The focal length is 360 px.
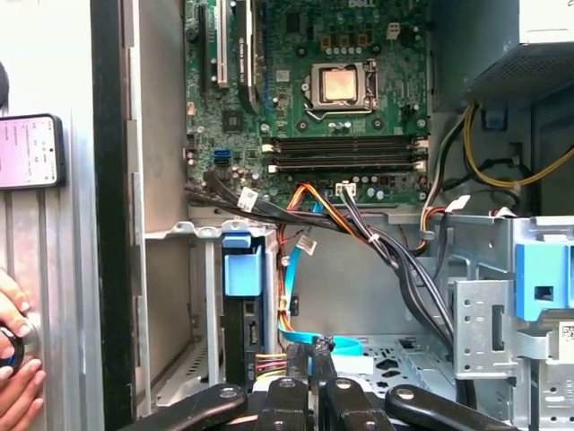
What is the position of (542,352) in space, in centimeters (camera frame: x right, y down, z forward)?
(15.0, 7.8, 20.7)

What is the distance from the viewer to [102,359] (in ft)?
0.697

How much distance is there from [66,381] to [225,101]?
1.178 feet

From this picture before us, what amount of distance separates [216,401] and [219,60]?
0.324 metres

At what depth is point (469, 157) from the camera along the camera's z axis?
0.324 metres

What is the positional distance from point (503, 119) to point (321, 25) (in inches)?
8.21

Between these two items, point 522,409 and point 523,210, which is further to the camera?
point 523,210

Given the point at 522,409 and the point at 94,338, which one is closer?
the point at 522,409

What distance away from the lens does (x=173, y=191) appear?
33.2 centimetres

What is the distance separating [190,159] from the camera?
359 millimetres

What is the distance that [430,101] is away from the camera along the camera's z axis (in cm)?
36.0

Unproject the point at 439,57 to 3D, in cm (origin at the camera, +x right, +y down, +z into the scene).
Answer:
(15.0, -15.8, 34.4)

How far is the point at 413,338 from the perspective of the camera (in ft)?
1.236

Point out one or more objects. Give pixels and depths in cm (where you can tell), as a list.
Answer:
- phone (29, 149): 37.8 cm
- light-blue cable (300, 339)

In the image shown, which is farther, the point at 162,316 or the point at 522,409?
the point at 162,316

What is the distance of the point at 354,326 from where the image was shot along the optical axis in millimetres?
382

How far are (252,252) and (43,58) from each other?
353 millimetres

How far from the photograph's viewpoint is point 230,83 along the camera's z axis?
36.0 cm
